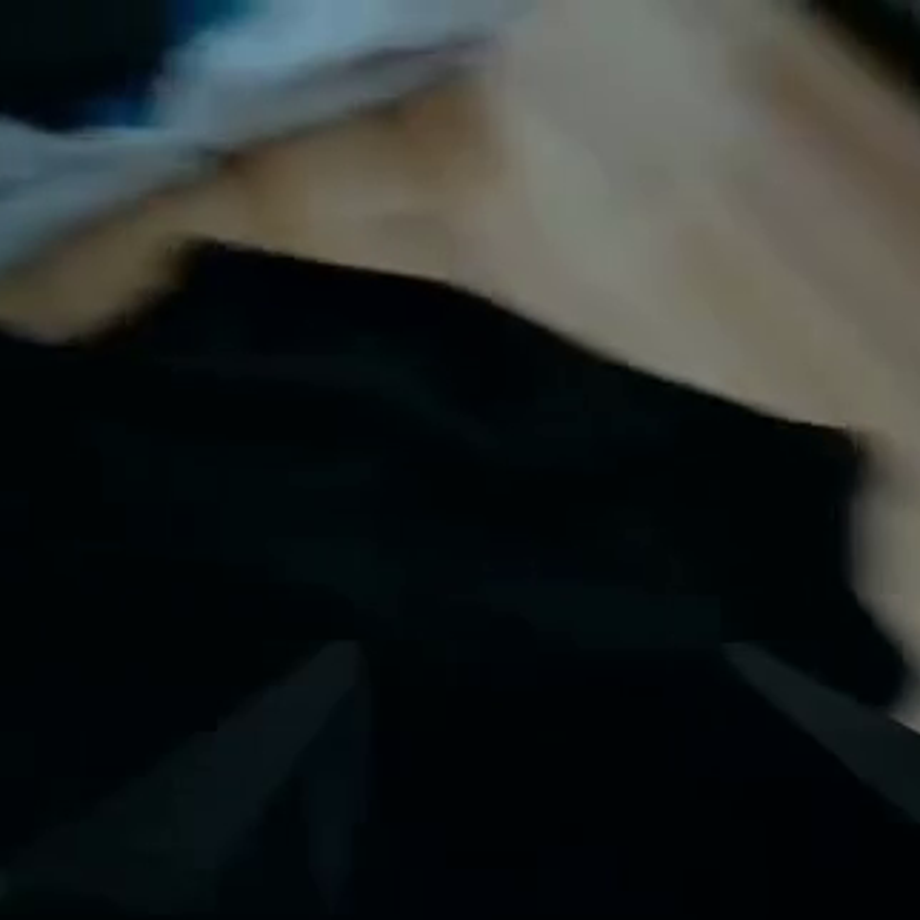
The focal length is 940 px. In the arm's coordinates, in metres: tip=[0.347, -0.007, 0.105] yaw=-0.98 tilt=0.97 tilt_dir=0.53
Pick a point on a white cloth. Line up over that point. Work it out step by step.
White cloth: at (304, 61)
Going straight down, the gripper lands at: (453, 903)
Offset right in the picture ~ -0.055 m
Offset up in the picture ~ 0.264 m
Picture right, in the arm's axes = (cos(yaw), sin(yaw)) = (cos(-0.98), sin(-0.98)) = (0.557, -0.830)
Picture up, in the arm's axes = (-sin(yaw), cos(yaw)) = (0.830, 0.557)
Move = offset right * picture right + offset up * picture up = -0.055 * (0.557, -0.830) + 0.264 * (0.830, 0.557) = (0.188, 0.193) m
New position = tip + move = (0.347, -0.007) + (0.188, 0.193) = (0.535, 0.186) m
Distance to move = sqrt(0.188**2 + 0.193**2) = 0.269 m
Lined up before moving (within 0.02 m)? 0.269 >= 0.02, so no
